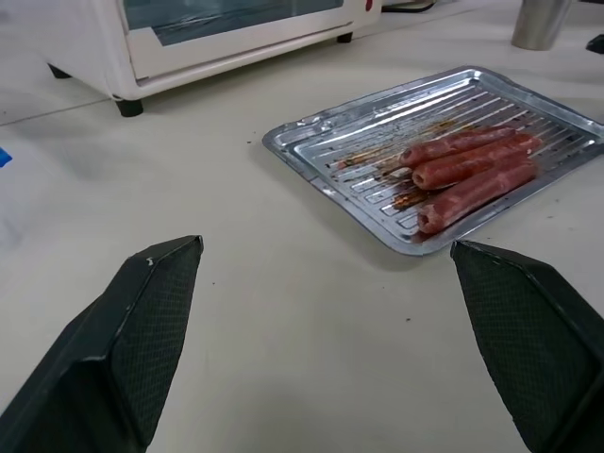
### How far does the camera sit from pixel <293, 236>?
17.8cm from the camera.

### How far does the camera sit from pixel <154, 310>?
7.0cm from the camera.

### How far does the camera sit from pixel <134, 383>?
6.3cm from the camera.

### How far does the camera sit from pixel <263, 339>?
13.4cm from the camera.

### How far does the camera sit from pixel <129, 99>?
25.4cm from the camera.

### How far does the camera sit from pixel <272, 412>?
11.2cm from the camera.

